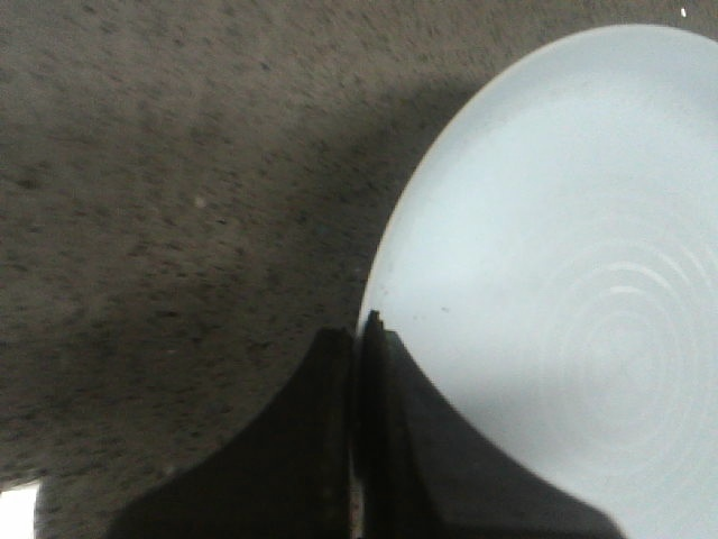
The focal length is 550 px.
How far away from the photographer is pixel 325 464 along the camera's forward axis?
0.07 metres

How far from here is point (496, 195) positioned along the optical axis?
0.17 metres

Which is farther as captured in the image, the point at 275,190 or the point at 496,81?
the point at 275,190

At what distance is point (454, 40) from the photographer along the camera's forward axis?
24.6cm

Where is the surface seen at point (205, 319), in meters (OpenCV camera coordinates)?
(-0.052, 0.025, 0.185)

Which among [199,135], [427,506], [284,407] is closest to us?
[427,506]

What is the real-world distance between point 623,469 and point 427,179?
4.38 inches

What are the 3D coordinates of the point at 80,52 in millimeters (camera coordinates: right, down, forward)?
(-94, -64, 186)

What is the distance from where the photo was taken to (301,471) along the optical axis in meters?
0.07

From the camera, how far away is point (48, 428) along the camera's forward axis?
0.539 feet

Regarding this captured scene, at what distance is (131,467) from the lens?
0.17 meters

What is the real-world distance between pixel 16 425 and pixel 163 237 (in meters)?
0.07

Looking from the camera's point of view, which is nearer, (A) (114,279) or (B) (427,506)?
(B) (427,506)

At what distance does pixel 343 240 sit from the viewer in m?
0.21

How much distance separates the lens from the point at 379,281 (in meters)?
0.16

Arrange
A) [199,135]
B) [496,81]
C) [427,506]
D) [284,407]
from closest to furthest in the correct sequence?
[427,506], [284,407], [496,81], [199,135]

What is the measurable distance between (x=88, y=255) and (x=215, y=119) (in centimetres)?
6.4

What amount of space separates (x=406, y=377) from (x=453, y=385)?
0.245ft

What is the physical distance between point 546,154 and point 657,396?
86 millimetres

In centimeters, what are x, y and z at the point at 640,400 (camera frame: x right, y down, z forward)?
(9.0, 5.0, 17.8)

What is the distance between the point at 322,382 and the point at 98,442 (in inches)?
4.29

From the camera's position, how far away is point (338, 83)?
22.0 cm

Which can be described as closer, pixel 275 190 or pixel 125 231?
pixel 125 231
